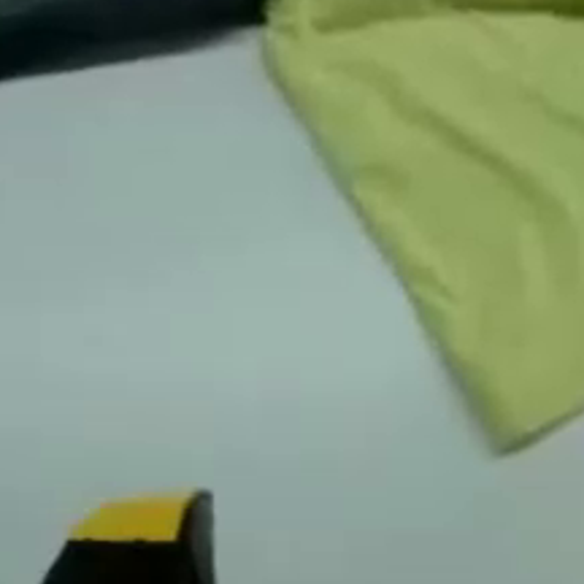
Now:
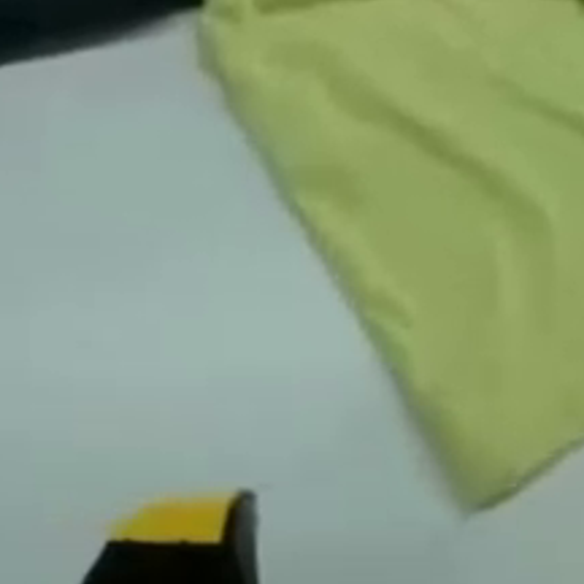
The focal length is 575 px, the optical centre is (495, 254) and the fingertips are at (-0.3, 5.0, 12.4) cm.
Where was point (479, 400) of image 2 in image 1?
[507, 364]
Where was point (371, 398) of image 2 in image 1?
[413, 360]
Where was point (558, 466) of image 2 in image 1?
[576, 420]
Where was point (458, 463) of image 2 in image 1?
[488, 414]
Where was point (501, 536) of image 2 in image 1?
[524, 479]
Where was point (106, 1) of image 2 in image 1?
[172, 17]
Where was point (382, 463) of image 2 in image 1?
[421, 413]
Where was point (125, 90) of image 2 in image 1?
[198, 95]
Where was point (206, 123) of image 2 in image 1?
[271, 126]
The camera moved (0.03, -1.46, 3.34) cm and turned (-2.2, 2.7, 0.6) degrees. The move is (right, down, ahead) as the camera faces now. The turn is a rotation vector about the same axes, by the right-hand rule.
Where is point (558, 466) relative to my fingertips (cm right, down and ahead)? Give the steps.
In image 1: (576, 420)
Lens distortion: small
Without the rotation = (576, 420) rotated by (2.2, -2.7, -0.6) degrees = (549, 395)
Disparity in y = 395 - 466 = -71 px
Pixels from centre = 395 - 254 = 141 px
Depth = (focal length · move down - pixels from centre · move ahead) / disparity = (575 · (-1.46) - 141 · 3.34) / (-71) = (-839.5 - 470.94) / (-71) = -1310.44 / (-71) = 18.5 cm
Right of the camera ≈ 2.1 cm
Down from the camera ≈ 7.2 cm
From the fingertips = (right, down, depth) - fingertips = (2.1, 7.2, 18.5) - (-0.3, 5.0, 12.4) = (2.4, 2.2, 6.1) cm
Would closing now pinch that exact spot? no
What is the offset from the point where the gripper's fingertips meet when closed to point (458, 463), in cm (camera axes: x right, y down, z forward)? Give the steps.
In image 1: (488, 414)
Lens distortion: too large to triangulate
Depth by eye ≈ 16.6 cm
Right of the camera ≈ -1.1 cm
Down from the camera ≈ 6.3 cm
From the fingertips = (right, down, depth) - fingertips = (-1.1, 6.3, 16.6) - (-0.3, 5.0, 12.4) = (-0.8, 1.3, 4.2) cm
Would closing now pinch that exact spot? no
